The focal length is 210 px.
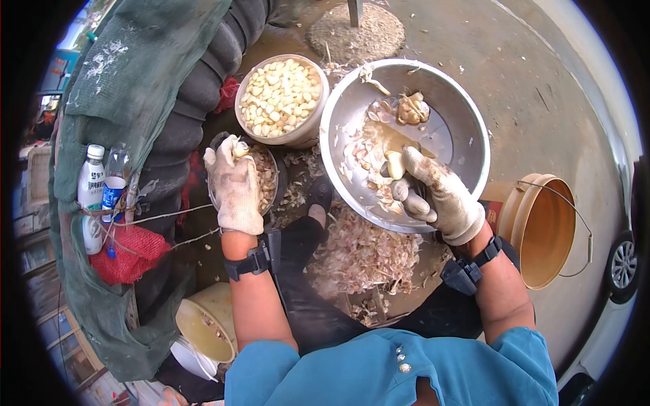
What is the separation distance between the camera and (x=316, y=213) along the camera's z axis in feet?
2.225

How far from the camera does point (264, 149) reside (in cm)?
67.0

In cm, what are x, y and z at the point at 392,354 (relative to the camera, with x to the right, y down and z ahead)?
(8.8, 21.3, 23.5)

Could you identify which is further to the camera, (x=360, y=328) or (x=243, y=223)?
(x=360, y=328)

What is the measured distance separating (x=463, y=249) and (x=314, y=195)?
0.526m

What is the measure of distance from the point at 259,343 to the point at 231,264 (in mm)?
131

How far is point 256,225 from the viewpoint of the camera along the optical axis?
243 millimetres

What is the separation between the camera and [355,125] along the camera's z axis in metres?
0.403

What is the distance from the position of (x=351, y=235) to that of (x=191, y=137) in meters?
0.573

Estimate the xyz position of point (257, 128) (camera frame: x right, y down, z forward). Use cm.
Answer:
(-19.9, -21.1, 50.4)

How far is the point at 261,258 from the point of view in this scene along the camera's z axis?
26.4cm

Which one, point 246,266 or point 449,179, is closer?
point 449,179

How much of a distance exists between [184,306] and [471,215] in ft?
3.568

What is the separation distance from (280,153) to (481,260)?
700 mm

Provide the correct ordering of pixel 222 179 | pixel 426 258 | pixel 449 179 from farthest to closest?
pixel 426 258 → pixel 222 179 → pixel 449 179

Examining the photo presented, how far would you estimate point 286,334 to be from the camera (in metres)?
0.299

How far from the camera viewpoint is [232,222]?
0.227m

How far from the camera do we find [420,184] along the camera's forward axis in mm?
240

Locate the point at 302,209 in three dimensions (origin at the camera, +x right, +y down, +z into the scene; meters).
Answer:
(-0.108, 0.008, 0.751)

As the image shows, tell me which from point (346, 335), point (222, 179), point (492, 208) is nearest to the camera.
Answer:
point (222, 179)

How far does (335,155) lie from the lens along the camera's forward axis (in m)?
0.358

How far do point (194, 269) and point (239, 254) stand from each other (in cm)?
85.7

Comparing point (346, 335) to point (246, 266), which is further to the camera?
point (346, 335)
